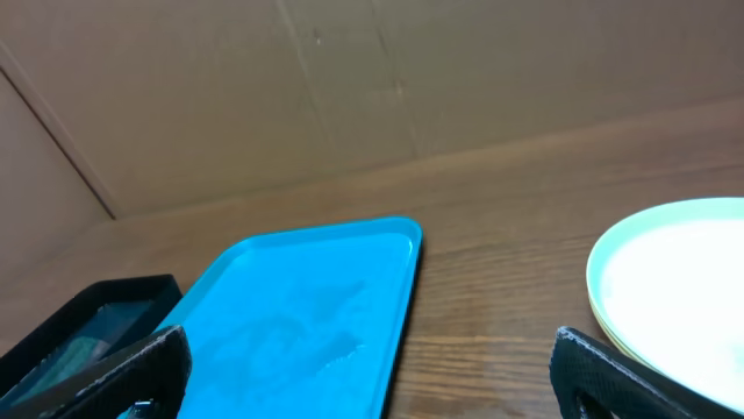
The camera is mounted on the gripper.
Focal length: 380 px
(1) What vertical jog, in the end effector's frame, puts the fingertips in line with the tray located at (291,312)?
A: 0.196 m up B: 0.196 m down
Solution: B: 0.196 m down
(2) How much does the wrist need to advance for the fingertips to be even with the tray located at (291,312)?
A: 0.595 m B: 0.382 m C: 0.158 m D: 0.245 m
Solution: D: 0.245 m
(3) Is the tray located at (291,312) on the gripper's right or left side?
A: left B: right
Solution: A: left
